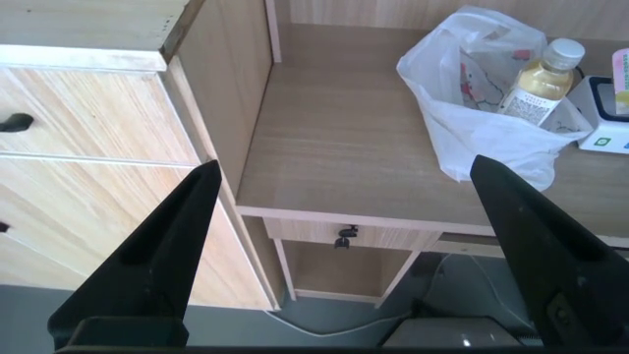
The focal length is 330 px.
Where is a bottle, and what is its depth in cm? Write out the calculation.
Pixel: (543, 85)
Opposite edges: (522, 68), (564, 95)
Apparent size = sqrt((564 - 522)**2 + (95 - 68)**2) = 50 px
Actual size ~ 6.0 cm
Distance = focal length * actual size / apparent size = 330 * 6.0 / 50 = 39.6 cm
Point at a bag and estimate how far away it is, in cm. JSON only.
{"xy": [462, 65], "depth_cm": 59.2}
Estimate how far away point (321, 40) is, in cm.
67.8
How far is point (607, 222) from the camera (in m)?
0.448
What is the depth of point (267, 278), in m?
0.745
